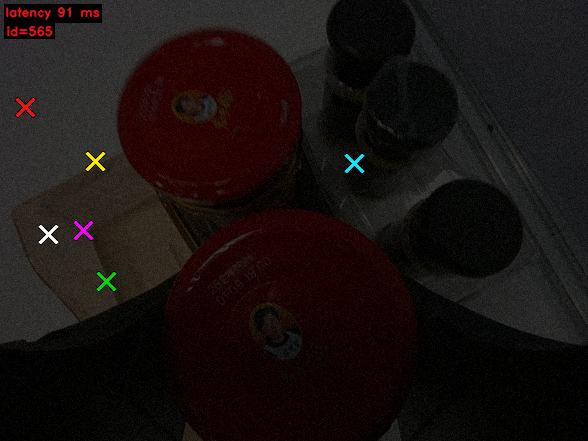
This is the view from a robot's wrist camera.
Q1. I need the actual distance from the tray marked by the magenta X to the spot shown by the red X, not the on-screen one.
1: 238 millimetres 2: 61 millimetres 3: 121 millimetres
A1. 3

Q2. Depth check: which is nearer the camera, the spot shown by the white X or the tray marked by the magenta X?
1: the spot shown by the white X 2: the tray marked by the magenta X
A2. 1

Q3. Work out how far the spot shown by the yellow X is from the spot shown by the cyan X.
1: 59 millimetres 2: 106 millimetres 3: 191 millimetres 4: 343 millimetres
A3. 3

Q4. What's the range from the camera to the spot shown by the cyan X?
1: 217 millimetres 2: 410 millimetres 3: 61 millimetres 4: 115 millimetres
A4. 1

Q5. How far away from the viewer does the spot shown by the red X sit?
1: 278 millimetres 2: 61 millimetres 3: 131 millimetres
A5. 1

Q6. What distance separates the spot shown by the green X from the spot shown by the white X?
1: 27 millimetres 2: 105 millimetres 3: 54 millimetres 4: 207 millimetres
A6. 3

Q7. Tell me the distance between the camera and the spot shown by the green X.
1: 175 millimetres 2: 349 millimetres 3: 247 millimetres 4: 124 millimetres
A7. 3

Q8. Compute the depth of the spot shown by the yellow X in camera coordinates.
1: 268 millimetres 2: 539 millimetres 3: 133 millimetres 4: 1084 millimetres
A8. 1

